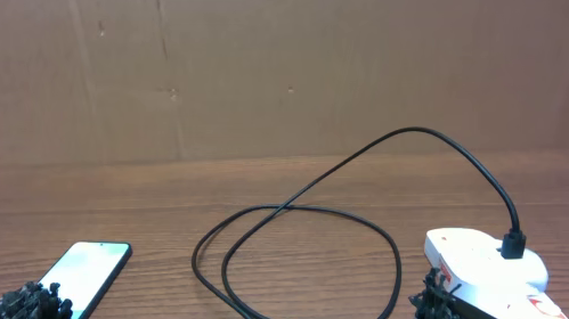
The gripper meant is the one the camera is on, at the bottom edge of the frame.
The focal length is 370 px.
The side of the gripper that the phone at (x=87, y=268) is on is the left.
Ignoring sideways offset, the phone at (x=87, y=268) is ahead of the fingertips along the gripper's pointing direction by 0.242 metres.
